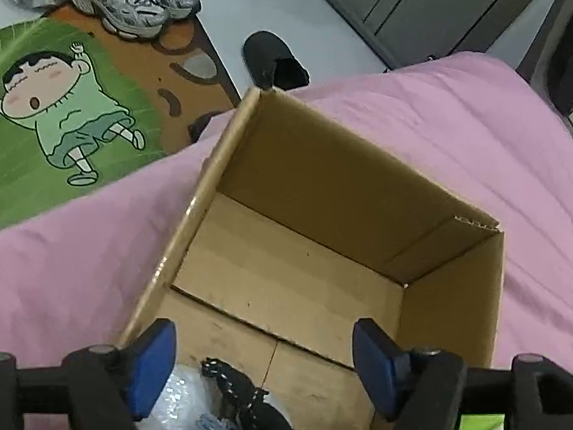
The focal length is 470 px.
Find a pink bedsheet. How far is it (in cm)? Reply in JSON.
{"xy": [50, 286], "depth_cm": 23.2}
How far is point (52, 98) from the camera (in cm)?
81.5
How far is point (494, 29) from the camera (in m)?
1.01
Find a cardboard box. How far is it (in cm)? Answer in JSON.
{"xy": [304, 232], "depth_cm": 29.8}
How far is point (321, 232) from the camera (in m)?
0.29
